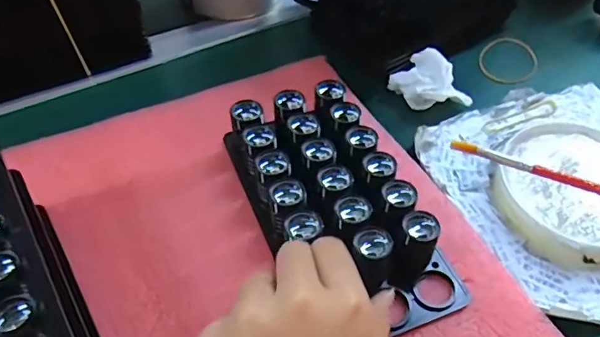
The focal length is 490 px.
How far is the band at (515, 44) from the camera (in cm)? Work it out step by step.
Edge pixels: (477, 61), (538, 61)
True span ~ 5.9 cm
Span in the image = 538 - 477 = 61 px
Depth = focal length * true span / span in the image = 490 * 5.9 / 61 = 47.4 cm
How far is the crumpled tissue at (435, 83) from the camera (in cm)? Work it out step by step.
Edge pixels: (388, 79), (471, 103)
True span ~ 7.3 cm
Span in the image = sqrt((471 - 388)**2 + (103 - 79)**2) = 86 px
Depth = focal length * true span / span in the image = 490 * 7.3 / 86 = 41.6 cm
